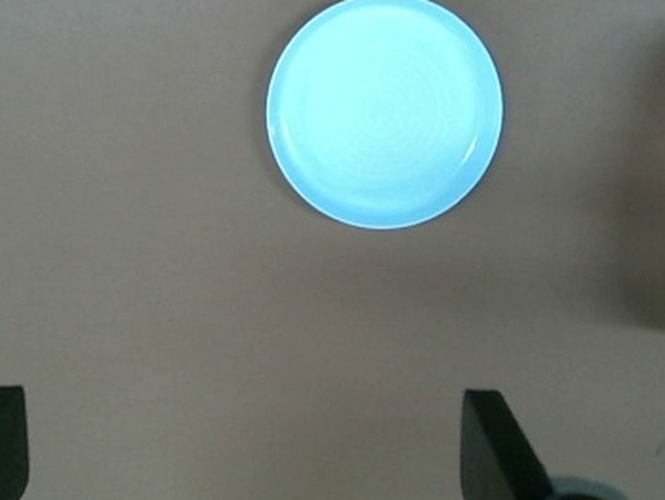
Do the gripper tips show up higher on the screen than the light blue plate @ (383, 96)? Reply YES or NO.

NO

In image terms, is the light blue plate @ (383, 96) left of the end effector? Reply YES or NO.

NO

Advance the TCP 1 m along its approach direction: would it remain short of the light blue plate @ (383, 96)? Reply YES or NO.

NO

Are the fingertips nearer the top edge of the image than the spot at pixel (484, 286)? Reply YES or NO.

NO

